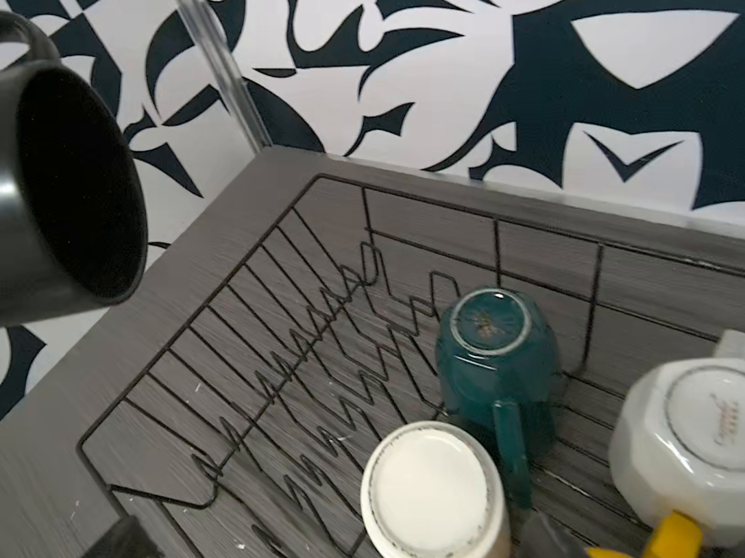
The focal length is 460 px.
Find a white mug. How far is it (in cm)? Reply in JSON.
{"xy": [431, 489], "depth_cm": 26.8}
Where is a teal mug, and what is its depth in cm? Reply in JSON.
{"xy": [495, 352], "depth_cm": 27.1}
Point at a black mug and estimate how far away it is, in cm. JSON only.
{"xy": [2, 155], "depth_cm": 13.1}
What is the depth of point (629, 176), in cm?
48.4
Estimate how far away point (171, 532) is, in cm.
42.5
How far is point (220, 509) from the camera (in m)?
0.421
